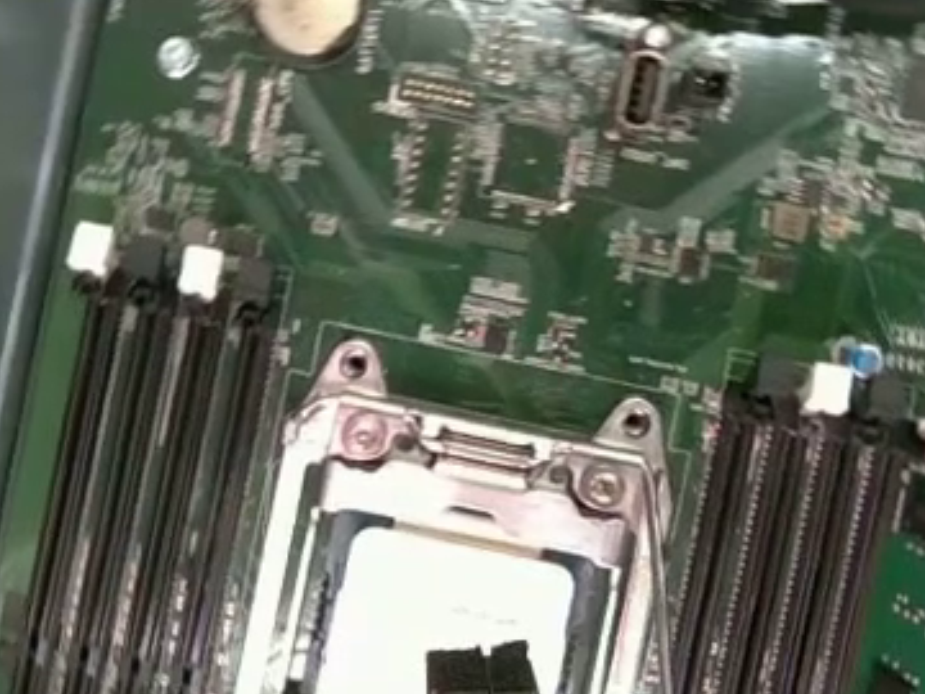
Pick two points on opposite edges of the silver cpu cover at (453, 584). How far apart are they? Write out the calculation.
Physical span ≈ 7.5 cm
Edges: (263, 549), (647, 621)
Apparent span = √((647 - 263)² + (621 - 549)²) = 391 px
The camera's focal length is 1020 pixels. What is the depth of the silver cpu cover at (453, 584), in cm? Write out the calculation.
Depth = focal length · physical span / apparent span = 1020 · 7.5 / 391 = 19.6 cm
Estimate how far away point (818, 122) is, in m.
0.199
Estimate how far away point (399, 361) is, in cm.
20.0
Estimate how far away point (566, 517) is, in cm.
19.2
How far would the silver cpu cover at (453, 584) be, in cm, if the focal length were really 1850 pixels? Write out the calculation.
Depth = focal length · physical span / apparent span = 1850 · 7.5 / 391 = 35.5 cm
